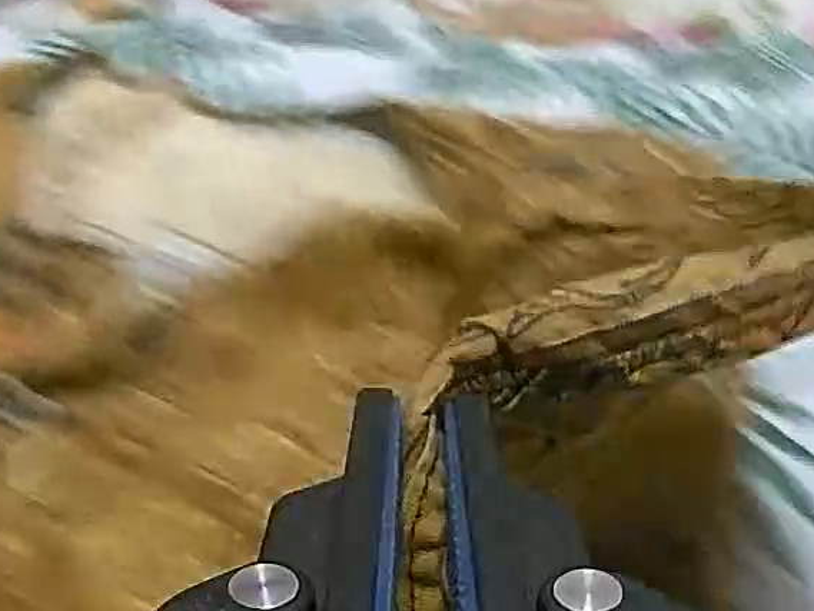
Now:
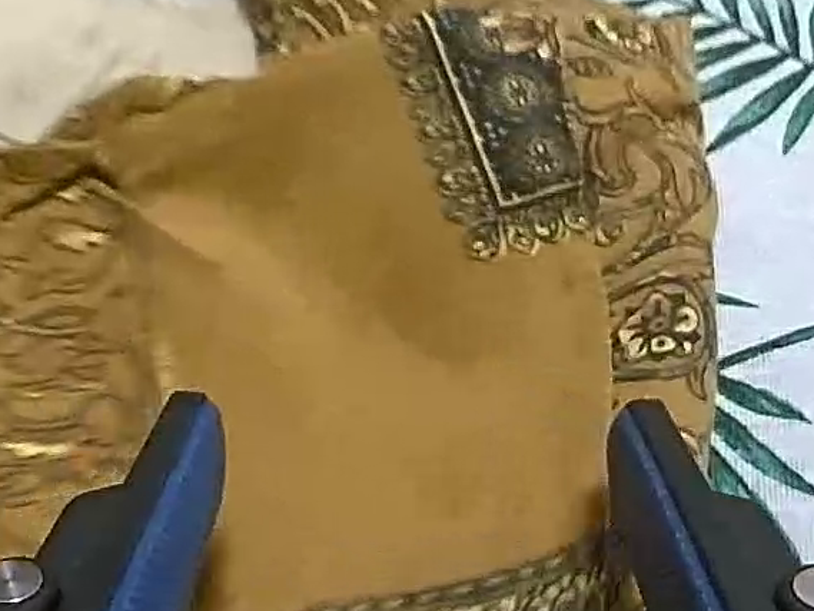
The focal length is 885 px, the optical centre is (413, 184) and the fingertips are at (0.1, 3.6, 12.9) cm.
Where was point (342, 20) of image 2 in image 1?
[476, 164]
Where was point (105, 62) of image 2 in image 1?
[297, 197]
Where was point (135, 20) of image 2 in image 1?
[316, 167]
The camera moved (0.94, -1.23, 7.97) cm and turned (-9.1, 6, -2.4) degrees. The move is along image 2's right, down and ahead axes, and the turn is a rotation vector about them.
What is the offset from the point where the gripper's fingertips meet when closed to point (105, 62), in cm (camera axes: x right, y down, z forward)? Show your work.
In image 1: (297, 197)
Lens distortion: too large to triangulate
Depth ~ 20.3 cm
Right of the camera ~ -7.4 cm
Down from the camera ~ -3.0 cm
From the fingertips = (right, down, depth) - fingertips = (-7.4, -3.0, 20.3) - (0.1, 3.6, 12.9) = (-7.5, -6.6, 7.4) cm
If I closed now, would that point be between the fingertips? no
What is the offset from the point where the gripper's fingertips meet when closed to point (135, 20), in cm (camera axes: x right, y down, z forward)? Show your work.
In image 1: (316, 167)
Lens distortion: too large to triangulate
Depth ~ 21.5 cm
Right of the camera ~ -7.1 cm
Down from the camera ~ -4.2 cm
From the fingertips = (right, down, depth) - fingertips = (-7.1, -4.2, 21.5) - (0.1, 3.6, 12.9) = (-7.2, -7.8, 8.6) cm
If I closed now, would that point be between the fingertips? no
